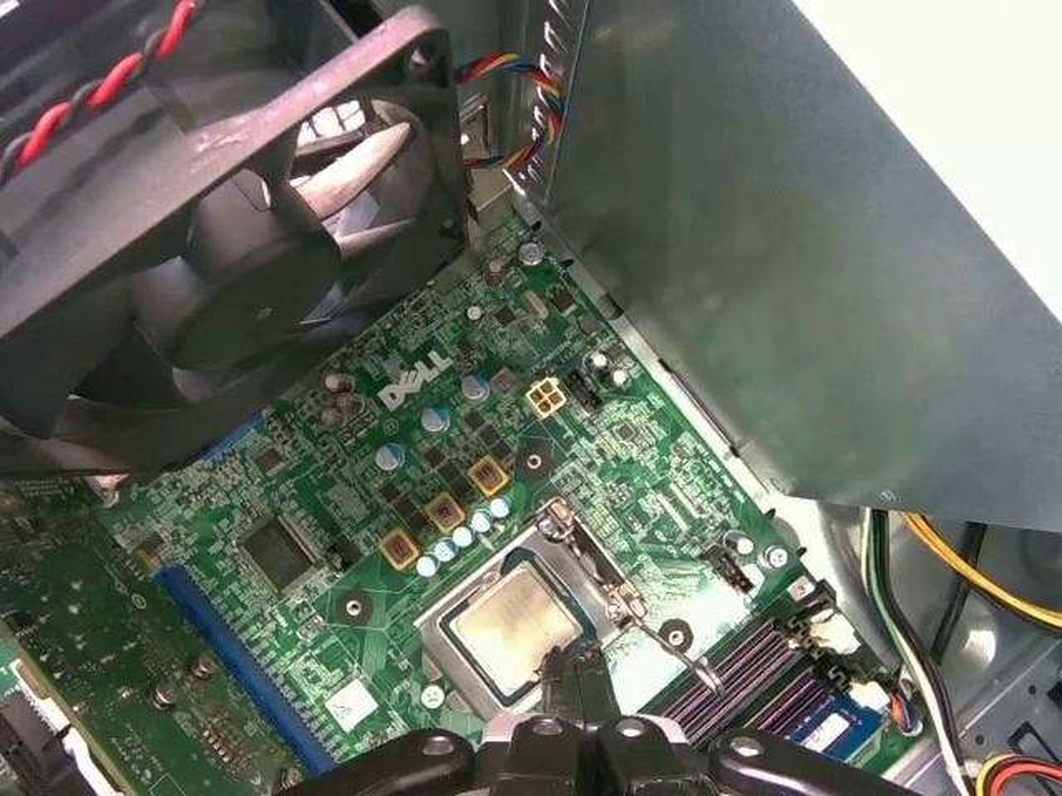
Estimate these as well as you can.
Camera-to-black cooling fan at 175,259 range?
10.3 centimeters

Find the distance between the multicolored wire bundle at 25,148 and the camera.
7.0 centimeters

